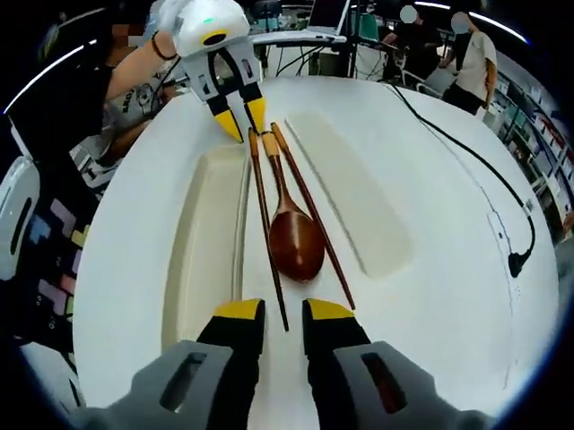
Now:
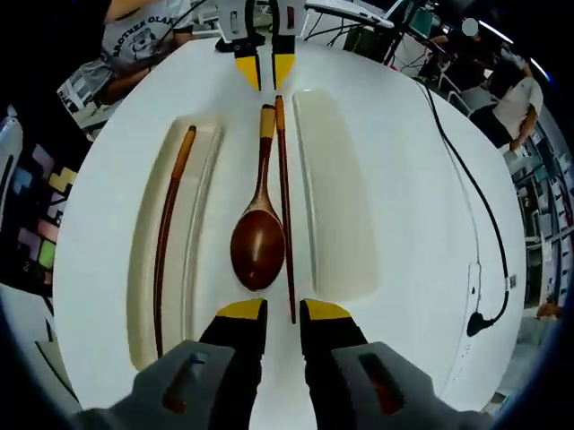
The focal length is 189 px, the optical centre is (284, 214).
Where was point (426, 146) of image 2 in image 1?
[409, 133]
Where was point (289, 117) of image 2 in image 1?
[288, 138]
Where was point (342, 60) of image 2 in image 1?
[313, 84]
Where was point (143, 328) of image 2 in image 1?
hidden
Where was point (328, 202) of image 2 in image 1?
[346, 195]
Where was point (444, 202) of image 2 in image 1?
[440, 171]
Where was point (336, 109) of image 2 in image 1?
[325, 124]
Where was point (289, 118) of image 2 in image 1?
[288, 138]
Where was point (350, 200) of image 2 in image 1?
[363, 189]
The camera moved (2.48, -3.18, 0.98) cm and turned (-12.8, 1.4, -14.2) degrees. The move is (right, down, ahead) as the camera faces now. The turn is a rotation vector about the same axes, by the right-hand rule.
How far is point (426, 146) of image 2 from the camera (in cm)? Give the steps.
Match in image 1: (409, 133)
Lens distortion: too large to triangulate
Depth by eye ≈ 21.0 cm
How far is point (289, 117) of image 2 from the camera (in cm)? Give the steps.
Match in image 1: (288, 138)
Lens distortion: too large to triangulate
Depth by eye ≈ 18.8 cm
